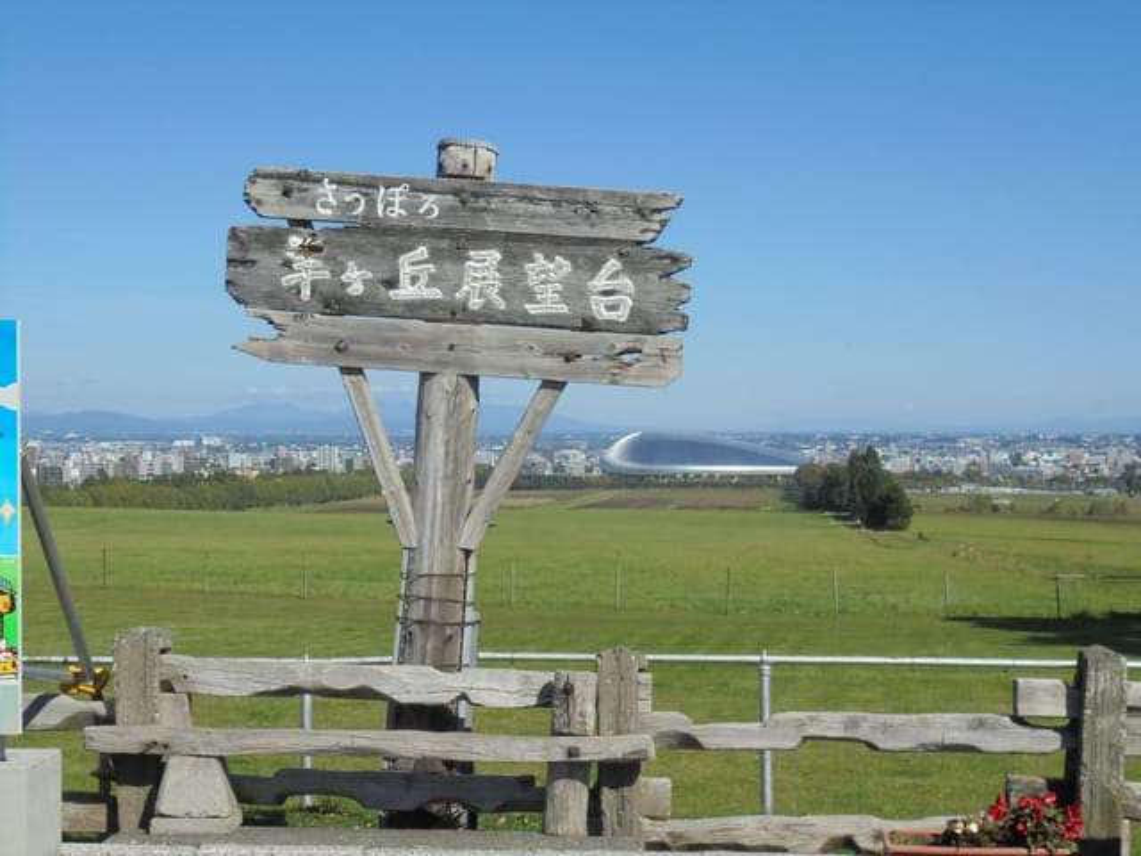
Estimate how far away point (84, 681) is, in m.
9.461
